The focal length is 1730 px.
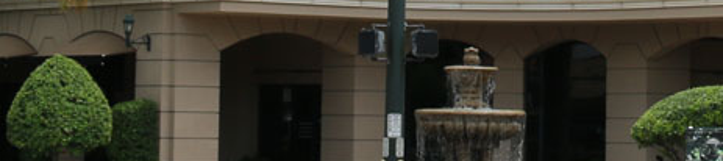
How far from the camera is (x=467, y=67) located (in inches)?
1089

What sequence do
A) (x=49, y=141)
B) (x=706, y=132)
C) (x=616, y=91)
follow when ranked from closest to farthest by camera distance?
(x=706, y=132), (x=49, y=141), (x=616, y=91)

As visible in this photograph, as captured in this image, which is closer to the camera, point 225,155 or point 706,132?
point 706,132

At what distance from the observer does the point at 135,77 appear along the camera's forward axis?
115 feet

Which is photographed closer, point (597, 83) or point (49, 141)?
point (49, 141)

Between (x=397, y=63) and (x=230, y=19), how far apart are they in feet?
30.3

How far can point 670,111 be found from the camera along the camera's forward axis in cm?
2316

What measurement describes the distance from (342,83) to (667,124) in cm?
1115

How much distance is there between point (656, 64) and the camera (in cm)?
3218

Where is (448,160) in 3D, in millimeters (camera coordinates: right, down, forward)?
(1414, 1290, 28072)

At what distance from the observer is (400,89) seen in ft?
75.4

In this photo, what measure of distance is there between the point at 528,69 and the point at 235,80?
6.84 metres

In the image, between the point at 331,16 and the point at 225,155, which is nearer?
the point at 331,16

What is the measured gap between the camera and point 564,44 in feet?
111

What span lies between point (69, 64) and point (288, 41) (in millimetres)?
9573

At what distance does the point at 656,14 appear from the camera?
99.9 ft

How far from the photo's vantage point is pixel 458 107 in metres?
27.7

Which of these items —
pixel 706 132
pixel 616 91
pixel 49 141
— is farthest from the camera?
pixel 616 91

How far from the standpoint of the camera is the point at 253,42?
121 ft

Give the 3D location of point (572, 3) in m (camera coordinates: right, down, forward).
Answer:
(3.84, -1.40, 31.50)

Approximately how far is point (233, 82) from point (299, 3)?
674cm

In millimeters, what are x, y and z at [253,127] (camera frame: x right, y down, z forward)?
(-2290, 1000, 37265)

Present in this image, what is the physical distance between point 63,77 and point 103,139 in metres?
1.20
